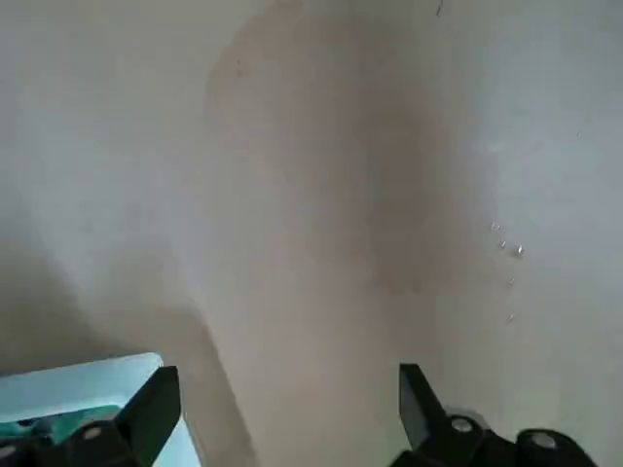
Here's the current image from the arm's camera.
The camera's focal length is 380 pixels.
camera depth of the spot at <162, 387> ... 12.5 centimeters.
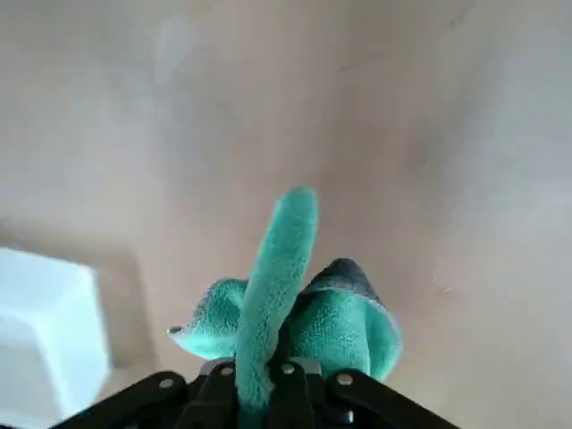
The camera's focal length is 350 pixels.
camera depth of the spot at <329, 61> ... 27.5 centimeters.
